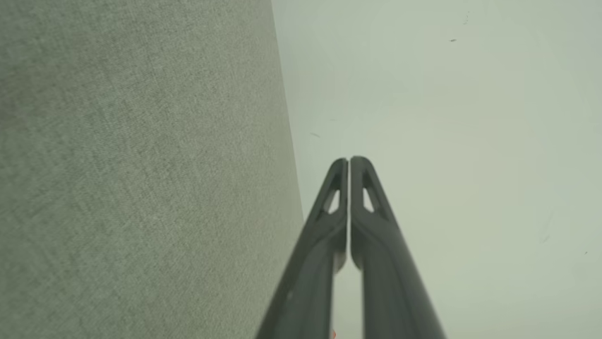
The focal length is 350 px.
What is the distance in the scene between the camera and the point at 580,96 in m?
0.42

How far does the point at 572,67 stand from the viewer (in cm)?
40.6

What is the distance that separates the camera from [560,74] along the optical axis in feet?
1.36

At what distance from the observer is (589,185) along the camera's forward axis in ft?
1.54

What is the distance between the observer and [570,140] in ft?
1.47
